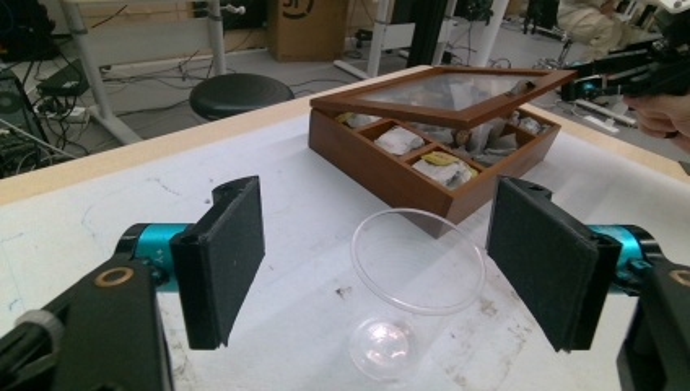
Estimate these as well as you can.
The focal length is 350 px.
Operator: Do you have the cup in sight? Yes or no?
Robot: yes
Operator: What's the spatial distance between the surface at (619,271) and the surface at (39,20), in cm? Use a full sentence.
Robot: The real-world distance between the surface at (619,271) and the surface at (39,20) is approximately 296.2 centimetres.
